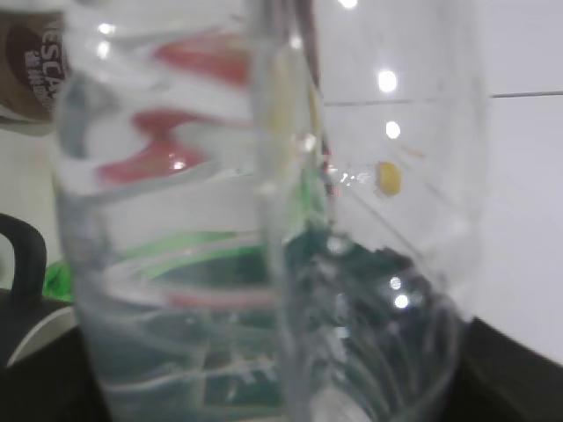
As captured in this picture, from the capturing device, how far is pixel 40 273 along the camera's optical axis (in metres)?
0.16

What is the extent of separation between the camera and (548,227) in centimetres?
41.0

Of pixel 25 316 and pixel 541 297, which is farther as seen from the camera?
pixel 541 297

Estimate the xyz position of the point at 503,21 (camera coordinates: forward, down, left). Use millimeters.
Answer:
(450, -179, -228)

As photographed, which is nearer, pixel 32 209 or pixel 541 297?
pixel 32 209

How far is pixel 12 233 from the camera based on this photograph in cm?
15.4

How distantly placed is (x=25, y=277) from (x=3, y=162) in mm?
98

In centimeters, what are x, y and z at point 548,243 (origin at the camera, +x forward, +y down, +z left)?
(40.8, 4.6, -24.8)

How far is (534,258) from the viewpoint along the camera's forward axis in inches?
16.11

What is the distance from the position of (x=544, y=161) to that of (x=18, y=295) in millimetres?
447

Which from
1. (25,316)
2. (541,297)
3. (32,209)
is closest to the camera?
(25,316)

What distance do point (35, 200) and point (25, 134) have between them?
3.7 centimetres

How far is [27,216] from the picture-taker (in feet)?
0.79

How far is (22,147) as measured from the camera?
9.34 inches

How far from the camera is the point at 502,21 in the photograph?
450mm

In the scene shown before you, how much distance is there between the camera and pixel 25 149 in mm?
240

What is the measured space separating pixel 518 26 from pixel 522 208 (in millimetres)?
188
